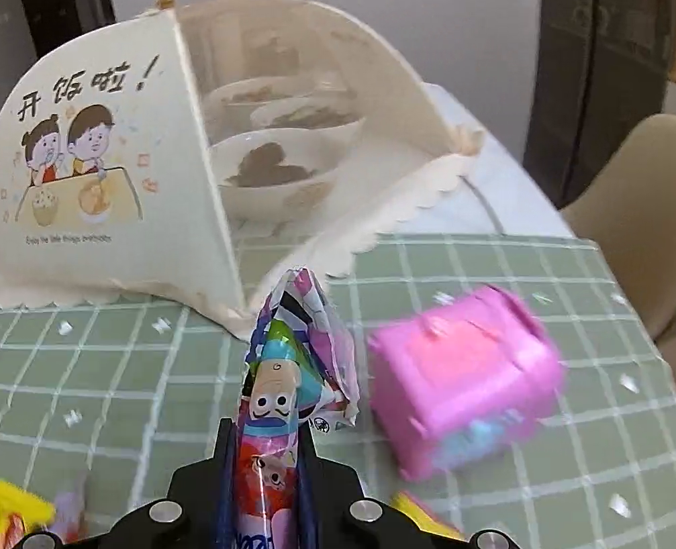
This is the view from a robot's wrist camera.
Distance, the spot at pixel (x=121, y=154) to the spot at pixel (x=297, y=497)? Measure in inches.
Approximately 12.4 in.
Distance, the spot at pixel (x=569, y=331) to the spot at pixel (x=231, y=176)? Measure in inches.
Approximately 13.7 in.
Distance, the spot at pixel (x=445, y=350) to the spot at pixel (x=584, y=151)? Measure in inches.
Approximately 58.6 in.
